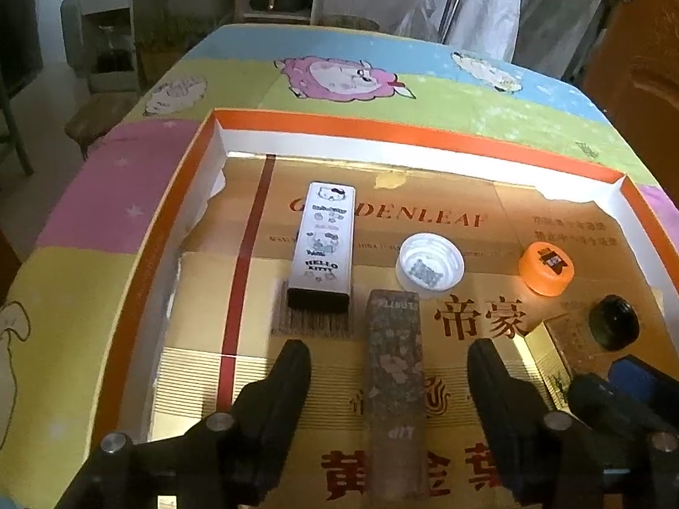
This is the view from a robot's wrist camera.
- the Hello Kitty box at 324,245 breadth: 2.5 cm
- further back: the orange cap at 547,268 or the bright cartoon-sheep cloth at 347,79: the bright cartoon-sheep cloth
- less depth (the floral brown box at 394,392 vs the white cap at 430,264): the floral brown box
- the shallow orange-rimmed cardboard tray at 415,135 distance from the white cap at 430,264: 9.4 cm
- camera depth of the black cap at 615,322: 17.2 cm
